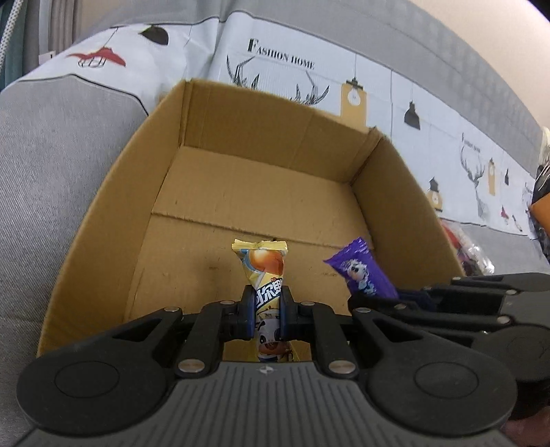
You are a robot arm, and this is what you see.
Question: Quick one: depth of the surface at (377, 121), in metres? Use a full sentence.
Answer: The surface at (377, 121) sits 0.442 m from the camera.

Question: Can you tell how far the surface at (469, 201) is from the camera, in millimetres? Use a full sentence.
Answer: The surface at (469, 201) lies at roughly 529 mm from the camera.

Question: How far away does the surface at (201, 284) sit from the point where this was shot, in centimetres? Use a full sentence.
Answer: The camera is separated from the surface at (201, 284) by 21.5 cm.

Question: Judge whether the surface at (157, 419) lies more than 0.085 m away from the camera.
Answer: No

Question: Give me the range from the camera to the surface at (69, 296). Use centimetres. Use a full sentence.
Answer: The surface at (69, 296) lies at roughly 9.1 cm from the camera.

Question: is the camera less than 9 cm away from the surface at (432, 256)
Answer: No

